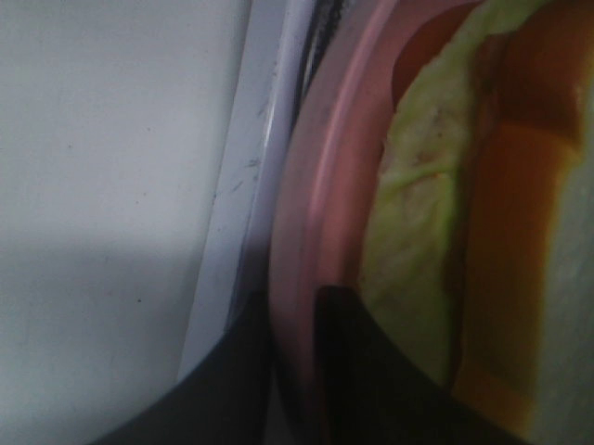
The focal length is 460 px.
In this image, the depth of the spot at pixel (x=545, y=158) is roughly 10.5cm.
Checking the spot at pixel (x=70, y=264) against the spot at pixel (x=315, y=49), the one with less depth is the spot at pixel (x=315, y=49).
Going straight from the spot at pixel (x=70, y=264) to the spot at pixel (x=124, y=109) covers 5.4cm.
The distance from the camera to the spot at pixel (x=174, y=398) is 7.1cm.
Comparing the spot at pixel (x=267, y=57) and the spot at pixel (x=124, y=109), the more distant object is the spot at pixel (x=124, y=109).
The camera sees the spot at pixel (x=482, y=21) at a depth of 11.5cm.
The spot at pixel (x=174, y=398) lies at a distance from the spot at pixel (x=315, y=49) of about 9.4cm.
